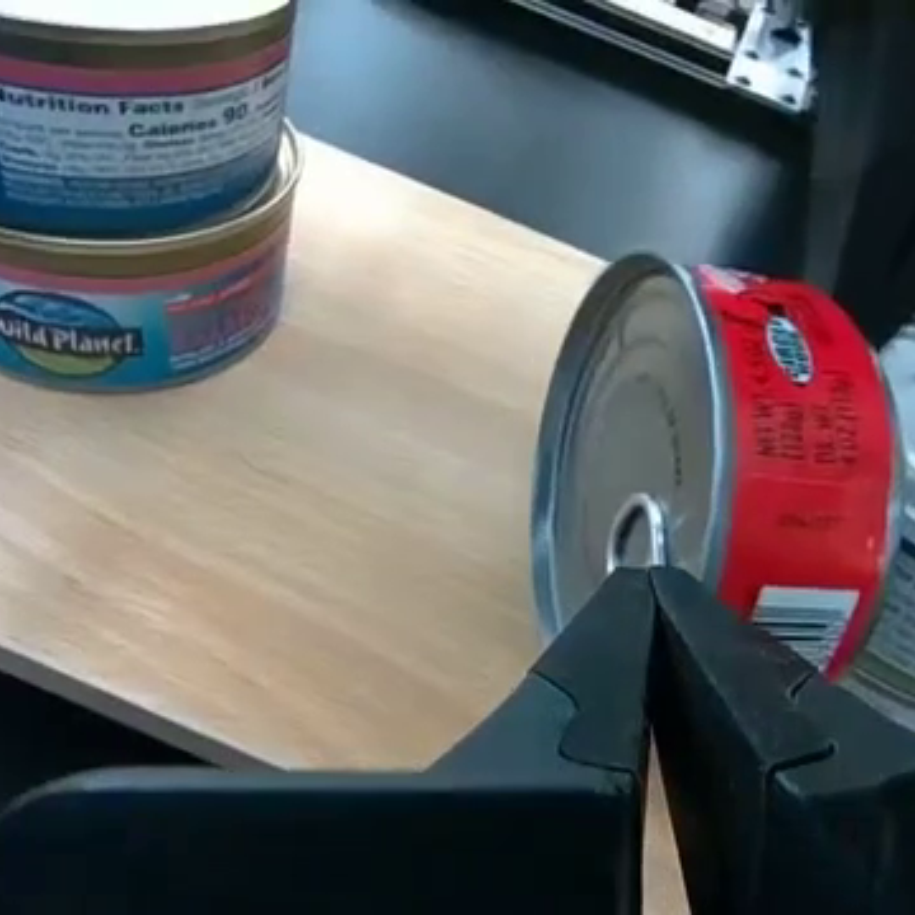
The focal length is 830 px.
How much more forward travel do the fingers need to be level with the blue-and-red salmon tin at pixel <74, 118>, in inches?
1.6 inches.

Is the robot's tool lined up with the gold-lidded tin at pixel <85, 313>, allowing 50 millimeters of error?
No.

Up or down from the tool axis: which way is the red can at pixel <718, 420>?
Up.

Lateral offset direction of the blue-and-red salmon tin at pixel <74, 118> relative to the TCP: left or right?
Left.

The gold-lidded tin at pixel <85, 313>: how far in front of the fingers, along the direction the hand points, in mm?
61 millimeters.

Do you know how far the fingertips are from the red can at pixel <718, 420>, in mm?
26 millimeters.

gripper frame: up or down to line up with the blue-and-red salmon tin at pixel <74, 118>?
Up.

